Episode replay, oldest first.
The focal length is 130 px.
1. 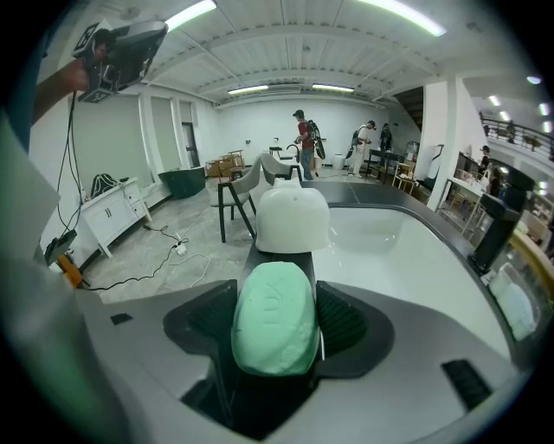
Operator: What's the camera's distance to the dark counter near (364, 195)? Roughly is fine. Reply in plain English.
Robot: It's 0.3 metres away.
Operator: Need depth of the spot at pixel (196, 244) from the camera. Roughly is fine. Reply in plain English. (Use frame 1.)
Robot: About 1.3 metres from the camera.
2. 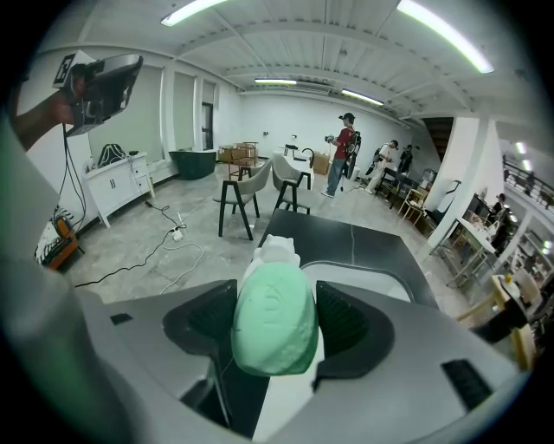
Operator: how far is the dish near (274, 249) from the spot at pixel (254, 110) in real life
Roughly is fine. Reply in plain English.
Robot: I get 5.9 metres.
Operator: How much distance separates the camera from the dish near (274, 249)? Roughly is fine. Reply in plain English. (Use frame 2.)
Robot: 0.2 metres from the camera.
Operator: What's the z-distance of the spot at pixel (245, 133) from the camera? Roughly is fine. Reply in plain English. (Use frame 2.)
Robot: Close to 4.7 metres.
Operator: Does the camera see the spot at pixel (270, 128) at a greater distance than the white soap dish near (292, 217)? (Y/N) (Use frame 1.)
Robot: Y
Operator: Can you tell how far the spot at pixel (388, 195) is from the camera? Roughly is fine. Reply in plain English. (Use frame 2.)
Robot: That's 3.3 metres.
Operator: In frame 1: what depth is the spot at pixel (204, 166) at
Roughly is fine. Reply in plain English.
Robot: 4.0 metres, roughly.
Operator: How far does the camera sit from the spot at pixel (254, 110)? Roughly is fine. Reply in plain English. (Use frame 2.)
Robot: It's roughly 4.2 metres from the lens.
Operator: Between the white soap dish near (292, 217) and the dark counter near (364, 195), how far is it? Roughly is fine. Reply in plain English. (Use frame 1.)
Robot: It's about 0.3 metres.
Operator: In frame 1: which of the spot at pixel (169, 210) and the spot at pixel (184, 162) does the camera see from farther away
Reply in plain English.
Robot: The spot at pixel (184, 162) sits farther back.
